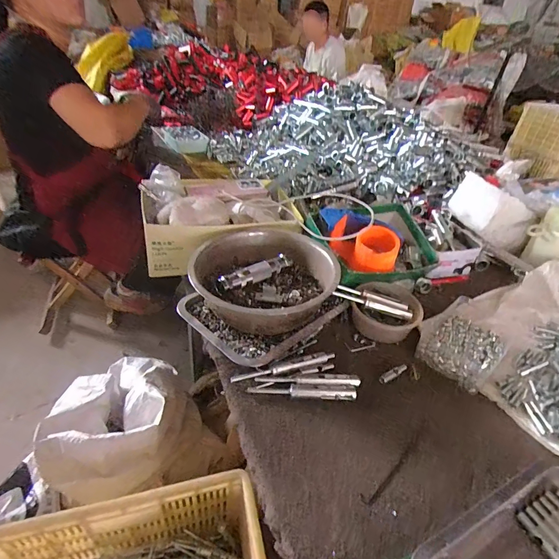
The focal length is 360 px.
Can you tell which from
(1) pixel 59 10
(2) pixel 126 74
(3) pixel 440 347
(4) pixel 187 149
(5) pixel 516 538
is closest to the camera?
(5) pixel 516 538

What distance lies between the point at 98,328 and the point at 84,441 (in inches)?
28.37

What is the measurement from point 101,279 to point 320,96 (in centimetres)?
101.6

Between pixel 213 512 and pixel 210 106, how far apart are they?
4.325ft

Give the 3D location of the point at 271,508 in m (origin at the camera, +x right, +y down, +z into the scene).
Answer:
(-0.008, 0.237, 0.371)

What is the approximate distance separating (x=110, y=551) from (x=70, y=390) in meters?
0.357

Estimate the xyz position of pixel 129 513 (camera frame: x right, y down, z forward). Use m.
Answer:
(-0.269, 0.421, 0.643)

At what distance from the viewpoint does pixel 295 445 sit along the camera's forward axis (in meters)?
0.419

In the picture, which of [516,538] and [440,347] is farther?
[440,347]

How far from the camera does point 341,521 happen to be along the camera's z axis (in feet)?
1.193

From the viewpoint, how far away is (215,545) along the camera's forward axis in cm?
77.1

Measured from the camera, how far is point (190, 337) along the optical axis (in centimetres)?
101.6

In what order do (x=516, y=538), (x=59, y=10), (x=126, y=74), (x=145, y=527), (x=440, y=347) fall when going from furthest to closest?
(x=126, y=74), (x=59, y=10), (x=145, y=527), (x=440, y=347), (x=516, y=538)

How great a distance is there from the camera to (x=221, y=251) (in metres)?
0.602

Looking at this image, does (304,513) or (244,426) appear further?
(244,426)

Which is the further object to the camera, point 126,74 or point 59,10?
point 126,74

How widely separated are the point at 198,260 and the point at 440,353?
0.399 meters

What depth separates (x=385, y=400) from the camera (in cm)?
48.4

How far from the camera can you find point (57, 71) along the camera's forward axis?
97.3 centimetres

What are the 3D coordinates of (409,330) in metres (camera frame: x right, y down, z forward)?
(0.210, 0.082, 0.578)

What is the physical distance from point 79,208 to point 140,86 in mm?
1041

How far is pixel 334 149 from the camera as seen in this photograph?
1061 mm

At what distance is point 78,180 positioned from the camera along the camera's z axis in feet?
3.368
